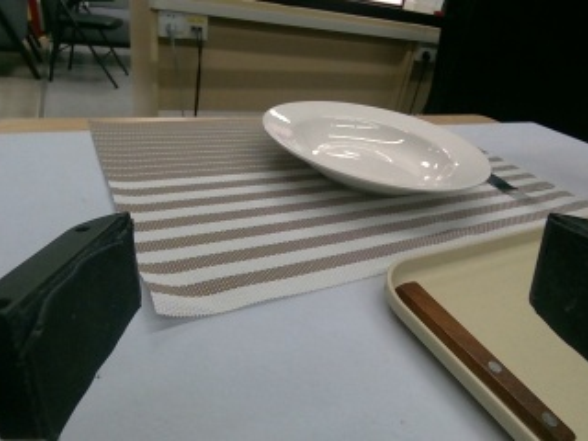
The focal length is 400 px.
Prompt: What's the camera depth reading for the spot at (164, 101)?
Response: About 4.9 feet

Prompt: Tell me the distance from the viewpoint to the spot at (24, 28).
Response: About 8.9 feet

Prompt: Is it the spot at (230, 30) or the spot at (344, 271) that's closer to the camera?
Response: The spot at (344, 271)

